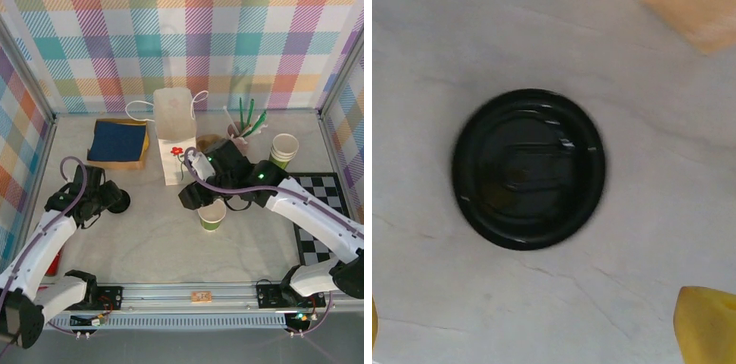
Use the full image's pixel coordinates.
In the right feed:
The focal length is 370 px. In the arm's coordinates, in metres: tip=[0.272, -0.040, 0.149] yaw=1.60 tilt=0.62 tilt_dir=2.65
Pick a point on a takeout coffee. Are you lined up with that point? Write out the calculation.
Takeout coffee: pixel (529, 168)
Spot straight below the gripper: (447, 245)
Error right in the image ~ 0.047 m
Error up in the image ~ 0.044 m
Image right, in the arm's axes = (cos(yaw), sin(yaw)) = (cos(1.60), sin(1.60)) = (-0.029, 1.000)
Image up, in the arm's axes = (-sin(yaw), cos(yaw)) = (-1.000, -0.029)
Move = error right * image right + error up * image up = 0.047 * (-0.029, 1.000) + 0.044 * (-1.000, -0.029) = (-0.045, 0.046) m
New position = tip + move = (0.272, -0.040) + (-0.045, 0.046) = (0.227, 0.006) m
Distance to move = sqrt((-0.045)**2 + 0.046**2) = 0.064 m
Lined up (within 0.02 m)? 0.064 >= 0.02, so no
